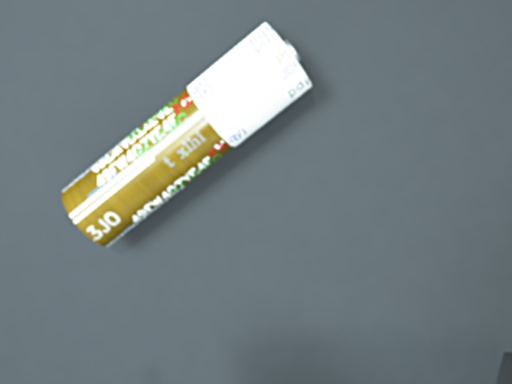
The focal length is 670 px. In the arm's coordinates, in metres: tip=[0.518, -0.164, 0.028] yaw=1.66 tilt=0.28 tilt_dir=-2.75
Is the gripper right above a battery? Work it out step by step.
Battery: at (186, 137)
Spot straight below the gripper: (254, 232)
Gap right in the picture ≈ -0.016 m
Gap up in the picture ≈ 0.026 m
Picture right, in the arm's axes = (cos(yaw), sin(yaw)) = (cos(1.66), sin(1.66)) = (-0.089, 0.996)
Picture up, in the arm's axes = (-sin(yaw), cos(yaw)) = (-0.996, -0.089)
Move = gap right × picture right + gap up × picture up = -0.016 × (-0.089, 0.996) + 0.026 × (-0.996, -0.089) = (-0.024, -0.018) m
Target = tip + move = (0.518, -0.164) + (-0.024, -0.018) = (0.494, -0.182) m
Length of the move = √((-0.024)² + (-0.018)²) = 0.030 m
Lined up (within 0.02 m)? 0.030 ≥ 0.02, so no
